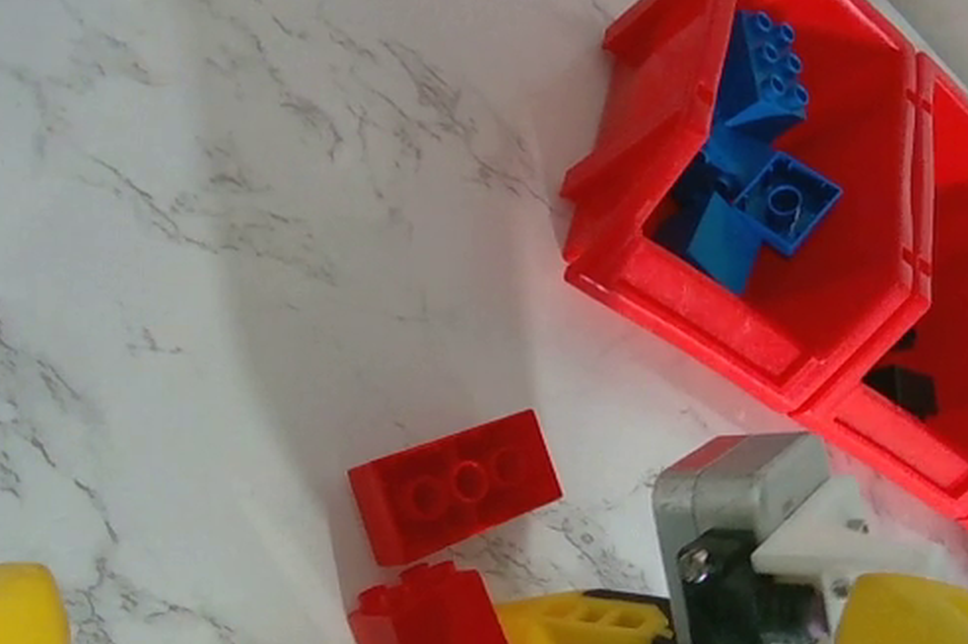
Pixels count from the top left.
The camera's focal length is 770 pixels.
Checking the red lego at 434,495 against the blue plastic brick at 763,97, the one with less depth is the red lego.
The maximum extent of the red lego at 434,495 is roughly 6.6 centimeters.
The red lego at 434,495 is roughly 3.0 centimeters across.
